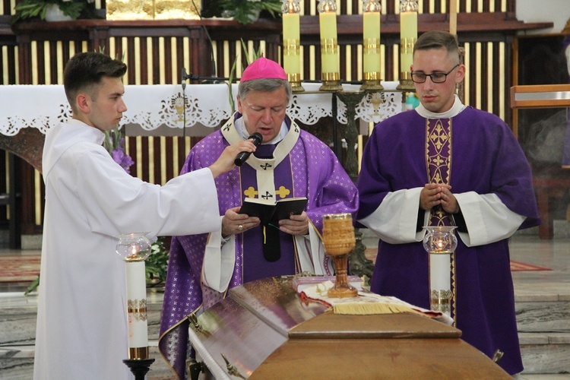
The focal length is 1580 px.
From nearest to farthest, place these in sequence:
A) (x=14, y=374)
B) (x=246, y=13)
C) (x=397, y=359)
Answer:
(x=397, y=359), (x=14, y=374), (x=246, y=13)

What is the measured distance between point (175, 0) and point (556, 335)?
734 cm

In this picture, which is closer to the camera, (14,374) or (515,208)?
(515,208)

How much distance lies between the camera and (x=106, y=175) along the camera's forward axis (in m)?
5.78

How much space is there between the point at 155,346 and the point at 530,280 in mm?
3060

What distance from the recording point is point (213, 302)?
6490mm

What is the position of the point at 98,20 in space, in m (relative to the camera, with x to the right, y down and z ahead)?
(-1.81, -1.64, 15.34)

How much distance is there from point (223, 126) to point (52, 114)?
320cm

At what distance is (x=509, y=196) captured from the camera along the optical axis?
6.41m

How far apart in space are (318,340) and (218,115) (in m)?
6.10

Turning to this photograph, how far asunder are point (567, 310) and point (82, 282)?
4.39 m

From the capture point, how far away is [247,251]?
656 cm

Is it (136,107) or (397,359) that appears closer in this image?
(397,359)

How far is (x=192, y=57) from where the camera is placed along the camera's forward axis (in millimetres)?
15525

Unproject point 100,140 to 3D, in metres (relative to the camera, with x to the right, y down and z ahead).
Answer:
(-0.72, -0.19, 6.16)

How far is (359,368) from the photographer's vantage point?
3.75 m

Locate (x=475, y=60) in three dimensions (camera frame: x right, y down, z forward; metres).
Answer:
(2.10, -1.43, 17.49)

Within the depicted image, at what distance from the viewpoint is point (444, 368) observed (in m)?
3.80

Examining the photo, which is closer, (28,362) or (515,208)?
(515,208)

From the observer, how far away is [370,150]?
22.6 feet

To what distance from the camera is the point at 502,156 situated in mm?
6541

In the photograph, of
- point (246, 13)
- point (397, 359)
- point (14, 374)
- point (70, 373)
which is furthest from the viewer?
point (246, 13)

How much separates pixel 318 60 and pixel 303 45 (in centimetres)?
31
